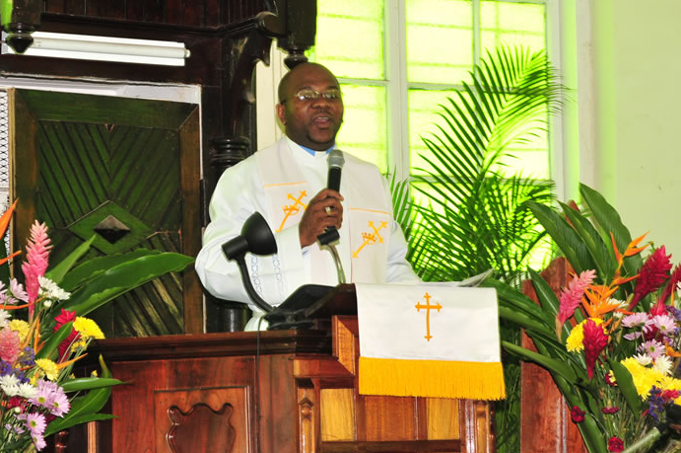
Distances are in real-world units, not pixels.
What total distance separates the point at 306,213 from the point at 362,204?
1.30m

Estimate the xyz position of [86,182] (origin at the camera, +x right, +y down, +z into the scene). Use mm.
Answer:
(-1161, -203, 9471)

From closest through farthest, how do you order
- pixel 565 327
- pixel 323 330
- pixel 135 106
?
pixel 323 330, pixel 565 327, pixel 135 106

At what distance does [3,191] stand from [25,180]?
197mm

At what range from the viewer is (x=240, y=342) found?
675cm

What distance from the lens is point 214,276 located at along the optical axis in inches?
297

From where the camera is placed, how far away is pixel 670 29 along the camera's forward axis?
12.4m

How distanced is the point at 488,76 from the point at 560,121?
1063mm

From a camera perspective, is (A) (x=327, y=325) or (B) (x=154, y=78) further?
(B) (x=154, y=78)

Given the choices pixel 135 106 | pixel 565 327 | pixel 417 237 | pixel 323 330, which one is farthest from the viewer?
pixel 417 237

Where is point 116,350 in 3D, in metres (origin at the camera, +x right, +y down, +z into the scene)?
(-0.77, 0.43, 7.15)

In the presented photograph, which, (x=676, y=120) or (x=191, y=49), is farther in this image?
(x=676, y=120)

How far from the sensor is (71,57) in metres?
9.60

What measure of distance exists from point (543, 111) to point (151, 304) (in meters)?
3.70

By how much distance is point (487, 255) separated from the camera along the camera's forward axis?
10715mm

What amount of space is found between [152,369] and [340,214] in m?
0.85

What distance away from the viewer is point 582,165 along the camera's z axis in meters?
12.4

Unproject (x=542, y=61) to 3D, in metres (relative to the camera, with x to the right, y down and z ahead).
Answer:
(1.20, -0.98, 12.32)

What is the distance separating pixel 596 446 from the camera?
814cm

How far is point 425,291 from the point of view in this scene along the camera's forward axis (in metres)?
6.79

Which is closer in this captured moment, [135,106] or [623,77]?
[135,106]

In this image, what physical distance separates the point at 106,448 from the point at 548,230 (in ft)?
7.47

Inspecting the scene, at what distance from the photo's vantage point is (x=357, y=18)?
12.2m
